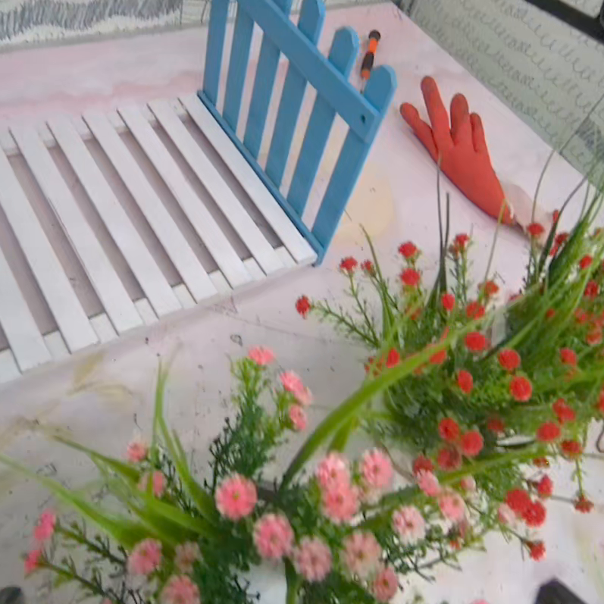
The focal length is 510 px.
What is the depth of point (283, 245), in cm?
42.7
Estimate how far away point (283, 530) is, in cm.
13.6
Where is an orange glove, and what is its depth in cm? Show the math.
Position in the image: (455, 143)
Edge pixels: (423, 93), (513, 214)
Size in pixels = √((513 − 423)² + (214 − 93)²) = 151 px
Real size ≈ 15.9 cm
Depth = focal length × real size ÷ size in pixels = 510 × 15.9 ÷ 151 = 53.7 cm
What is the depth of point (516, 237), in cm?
53.1
